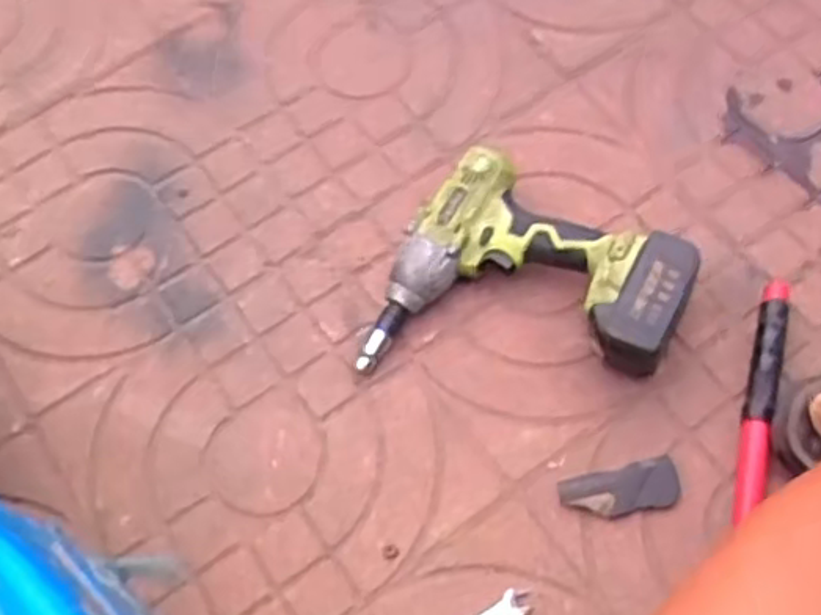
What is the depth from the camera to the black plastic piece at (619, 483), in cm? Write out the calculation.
Edge pixels: (561, 504), (679, 477)
Physical size across the line of sight ≈ 9.8 cm
Size in pixels = sqrt((679 - 561)^2 + (504 - 477)^2) = 121 px
Focal length ≈ 950 px
Distance = focal length * physical size / size in pixels = 950 * 9.8 / 121 = 76.9 cm
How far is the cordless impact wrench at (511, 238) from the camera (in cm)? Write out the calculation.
Edge pixels: (391, 267), (699, 264)
Physical size across the line of sight ≈ 26.3 cm
Size in pixels = sqrt((699 - 391)^2 + (267 - 264)^2) = 308 px
Distance = focal length * physical size / size in pixels = 950 * 26.3 / 308 = 81.1 cm
